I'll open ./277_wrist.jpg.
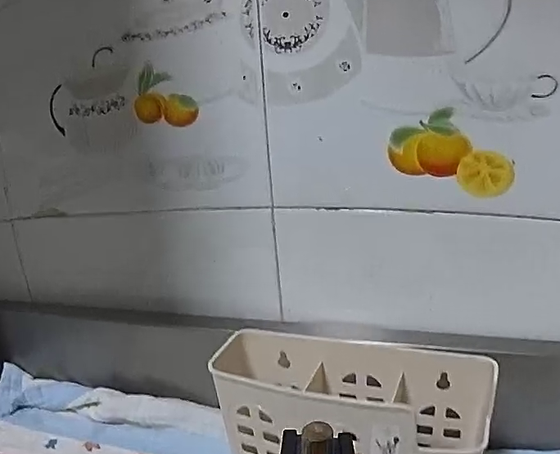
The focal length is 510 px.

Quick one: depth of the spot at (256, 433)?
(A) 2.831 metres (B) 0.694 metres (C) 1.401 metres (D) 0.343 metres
D

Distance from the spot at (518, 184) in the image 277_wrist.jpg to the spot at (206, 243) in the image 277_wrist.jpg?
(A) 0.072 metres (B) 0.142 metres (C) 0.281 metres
C

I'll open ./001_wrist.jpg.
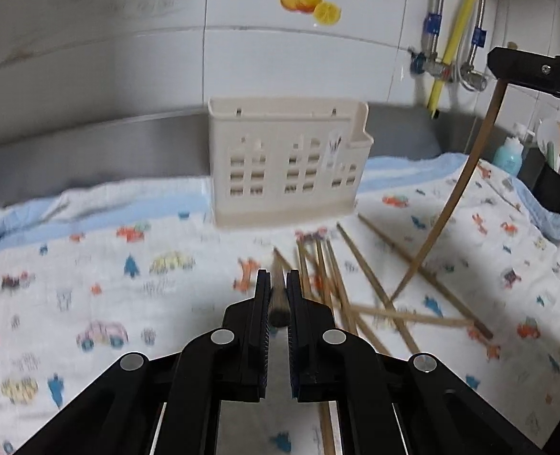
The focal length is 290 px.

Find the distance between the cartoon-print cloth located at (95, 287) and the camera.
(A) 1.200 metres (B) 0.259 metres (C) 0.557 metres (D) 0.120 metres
B

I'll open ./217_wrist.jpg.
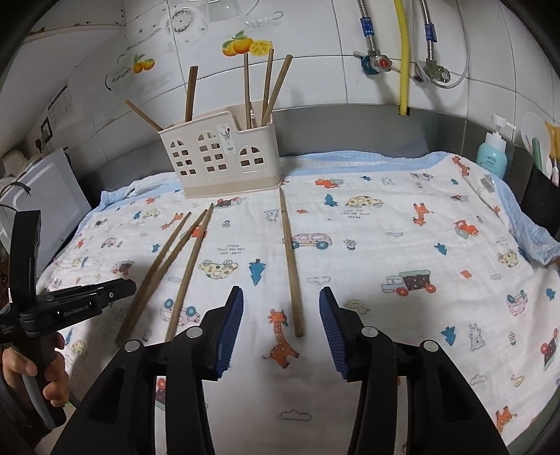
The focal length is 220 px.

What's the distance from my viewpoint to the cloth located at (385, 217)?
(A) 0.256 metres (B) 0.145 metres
A

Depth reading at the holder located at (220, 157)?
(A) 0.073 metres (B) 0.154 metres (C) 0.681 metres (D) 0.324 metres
D

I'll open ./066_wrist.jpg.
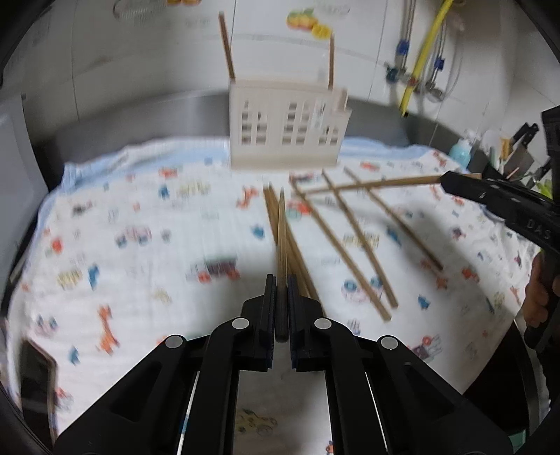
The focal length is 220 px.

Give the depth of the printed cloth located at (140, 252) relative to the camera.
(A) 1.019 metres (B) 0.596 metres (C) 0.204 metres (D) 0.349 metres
C

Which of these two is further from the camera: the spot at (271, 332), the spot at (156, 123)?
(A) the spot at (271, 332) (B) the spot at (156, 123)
B

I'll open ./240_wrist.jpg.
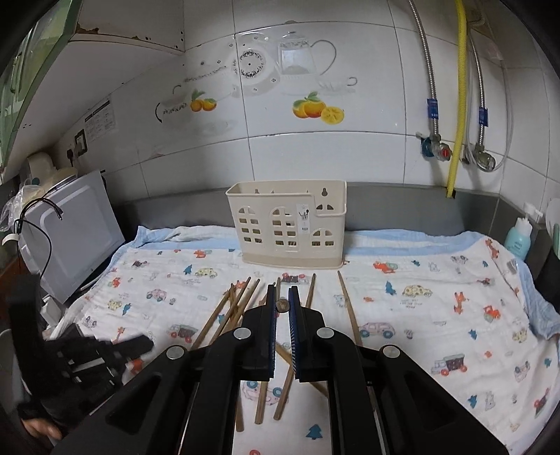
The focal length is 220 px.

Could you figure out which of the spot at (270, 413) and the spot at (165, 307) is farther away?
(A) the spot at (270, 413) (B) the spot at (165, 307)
B

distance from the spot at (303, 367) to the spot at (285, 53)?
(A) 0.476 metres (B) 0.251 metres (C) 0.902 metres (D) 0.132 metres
A

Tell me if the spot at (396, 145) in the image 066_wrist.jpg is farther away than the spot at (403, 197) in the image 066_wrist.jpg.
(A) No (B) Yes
B

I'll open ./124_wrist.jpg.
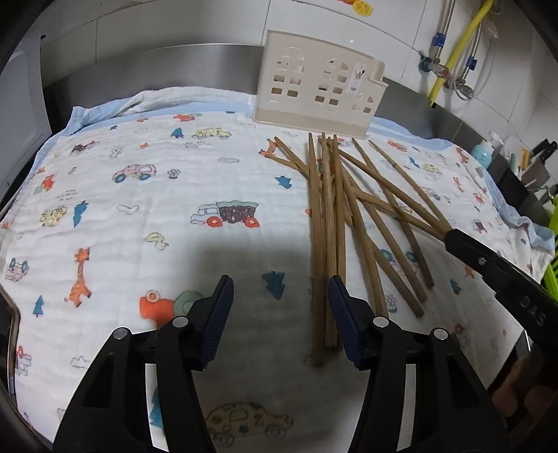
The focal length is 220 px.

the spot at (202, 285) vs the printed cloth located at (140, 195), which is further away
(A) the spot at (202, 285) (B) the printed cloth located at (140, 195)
B

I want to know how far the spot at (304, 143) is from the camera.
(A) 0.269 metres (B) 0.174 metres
A

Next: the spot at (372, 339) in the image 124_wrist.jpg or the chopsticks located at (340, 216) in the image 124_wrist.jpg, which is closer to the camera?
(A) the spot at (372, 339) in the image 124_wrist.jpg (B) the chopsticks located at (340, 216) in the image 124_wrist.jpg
A

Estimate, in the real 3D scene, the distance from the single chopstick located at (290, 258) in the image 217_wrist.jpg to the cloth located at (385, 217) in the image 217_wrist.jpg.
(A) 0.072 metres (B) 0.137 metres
B

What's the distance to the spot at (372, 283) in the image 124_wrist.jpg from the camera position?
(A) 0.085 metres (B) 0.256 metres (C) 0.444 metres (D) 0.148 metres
D

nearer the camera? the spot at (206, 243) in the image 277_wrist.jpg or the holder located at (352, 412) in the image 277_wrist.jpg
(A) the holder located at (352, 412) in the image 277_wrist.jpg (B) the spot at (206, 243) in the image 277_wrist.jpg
A

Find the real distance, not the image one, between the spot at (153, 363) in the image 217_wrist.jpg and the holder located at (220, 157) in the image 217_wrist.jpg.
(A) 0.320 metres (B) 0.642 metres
A

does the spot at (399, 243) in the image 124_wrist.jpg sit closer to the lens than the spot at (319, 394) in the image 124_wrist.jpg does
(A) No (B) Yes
A

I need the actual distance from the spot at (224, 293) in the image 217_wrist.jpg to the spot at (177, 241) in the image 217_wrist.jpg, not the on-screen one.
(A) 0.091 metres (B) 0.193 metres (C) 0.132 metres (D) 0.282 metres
C

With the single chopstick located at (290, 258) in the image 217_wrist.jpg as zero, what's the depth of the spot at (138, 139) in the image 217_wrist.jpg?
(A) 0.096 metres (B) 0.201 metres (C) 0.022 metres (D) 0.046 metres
B

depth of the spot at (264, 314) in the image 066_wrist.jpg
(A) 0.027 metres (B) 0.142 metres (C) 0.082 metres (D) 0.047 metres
C

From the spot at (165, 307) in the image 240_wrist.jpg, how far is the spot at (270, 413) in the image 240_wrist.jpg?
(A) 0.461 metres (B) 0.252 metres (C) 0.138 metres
B

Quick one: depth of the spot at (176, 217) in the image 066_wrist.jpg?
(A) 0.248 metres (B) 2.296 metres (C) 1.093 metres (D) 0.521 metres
A

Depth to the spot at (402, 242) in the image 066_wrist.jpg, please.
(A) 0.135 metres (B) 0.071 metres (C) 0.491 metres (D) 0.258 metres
D

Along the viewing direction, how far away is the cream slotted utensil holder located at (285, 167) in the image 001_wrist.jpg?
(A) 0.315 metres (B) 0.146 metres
A

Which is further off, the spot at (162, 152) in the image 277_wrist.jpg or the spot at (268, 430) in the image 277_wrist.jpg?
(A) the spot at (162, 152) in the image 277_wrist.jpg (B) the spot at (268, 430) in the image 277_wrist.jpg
A

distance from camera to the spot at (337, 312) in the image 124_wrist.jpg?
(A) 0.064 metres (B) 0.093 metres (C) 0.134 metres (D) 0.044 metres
B

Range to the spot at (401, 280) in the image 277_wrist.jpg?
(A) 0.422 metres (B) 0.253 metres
A

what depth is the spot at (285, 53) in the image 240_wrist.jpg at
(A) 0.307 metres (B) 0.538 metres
A

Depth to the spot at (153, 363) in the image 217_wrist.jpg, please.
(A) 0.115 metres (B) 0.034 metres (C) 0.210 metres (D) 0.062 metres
D

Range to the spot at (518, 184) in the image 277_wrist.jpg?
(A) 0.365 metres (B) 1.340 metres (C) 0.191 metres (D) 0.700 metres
A

